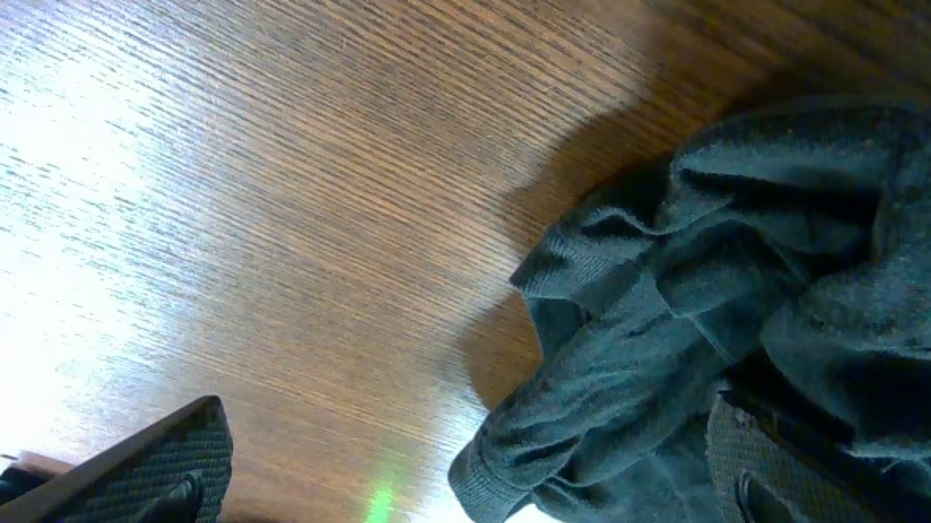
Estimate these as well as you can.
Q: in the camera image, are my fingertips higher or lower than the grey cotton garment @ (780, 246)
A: lower
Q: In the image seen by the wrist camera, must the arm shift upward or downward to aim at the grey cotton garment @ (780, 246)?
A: up
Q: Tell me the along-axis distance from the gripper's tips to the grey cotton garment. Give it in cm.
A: about 3.0 cm
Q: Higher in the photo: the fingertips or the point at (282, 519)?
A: the fingertips
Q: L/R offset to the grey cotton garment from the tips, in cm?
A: 6.9 cm to the right
